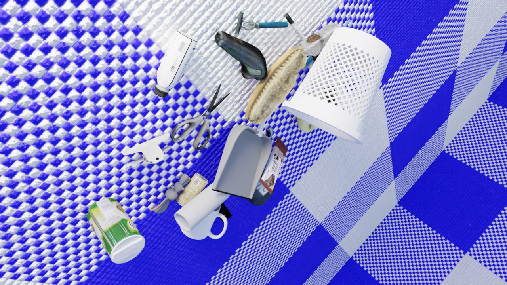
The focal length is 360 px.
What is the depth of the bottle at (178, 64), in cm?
62.9
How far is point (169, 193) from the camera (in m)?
0.813
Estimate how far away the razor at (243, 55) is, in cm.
72.4
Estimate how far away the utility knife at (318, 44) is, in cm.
91.9
